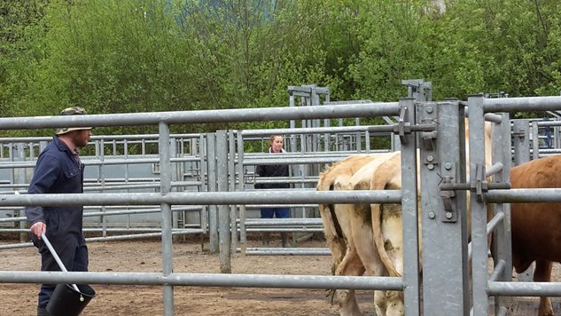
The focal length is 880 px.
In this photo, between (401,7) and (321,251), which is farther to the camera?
(401,7)

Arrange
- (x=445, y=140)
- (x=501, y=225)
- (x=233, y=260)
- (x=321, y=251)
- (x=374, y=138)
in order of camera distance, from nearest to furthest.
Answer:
(x=445, y=140), (x=501, y=225), (x=321, y=251), (x=233, y=260), (x=374, y=138)

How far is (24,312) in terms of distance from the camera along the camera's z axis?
322 inches

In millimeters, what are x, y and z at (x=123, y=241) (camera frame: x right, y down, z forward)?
(-2447, 1306, 13676)

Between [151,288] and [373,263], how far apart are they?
4.25 meters

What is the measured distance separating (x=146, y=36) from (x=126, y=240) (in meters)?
9.80

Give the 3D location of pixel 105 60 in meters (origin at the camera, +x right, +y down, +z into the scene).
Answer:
(-4.50, -2.49, 22.47)

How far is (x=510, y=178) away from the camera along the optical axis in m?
5.73

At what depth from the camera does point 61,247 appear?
6.26m

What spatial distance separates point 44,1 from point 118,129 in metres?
6.83

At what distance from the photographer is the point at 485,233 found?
329 cm

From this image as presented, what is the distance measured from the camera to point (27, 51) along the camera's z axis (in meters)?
26.3

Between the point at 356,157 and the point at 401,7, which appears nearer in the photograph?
the point at 356,157

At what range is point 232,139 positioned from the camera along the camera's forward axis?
10.8 m

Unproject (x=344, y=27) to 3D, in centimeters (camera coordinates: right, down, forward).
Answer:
(170, -348, 2353)

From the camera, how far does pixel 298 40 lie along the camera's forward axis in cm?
2265

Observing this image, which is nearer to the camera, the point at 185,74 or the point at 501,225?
the point at 501,225

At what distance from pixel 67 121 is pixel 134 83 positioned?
1968 centimetres

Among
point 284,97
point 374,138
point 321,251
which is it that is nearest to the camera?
point 321,251

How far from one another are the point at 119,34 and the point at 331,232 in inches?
665

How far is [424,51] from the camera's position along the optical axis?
68.8 feet

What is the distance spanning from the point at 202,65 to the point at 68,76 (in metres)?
3.64

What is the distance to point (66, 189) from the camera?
21.0ft
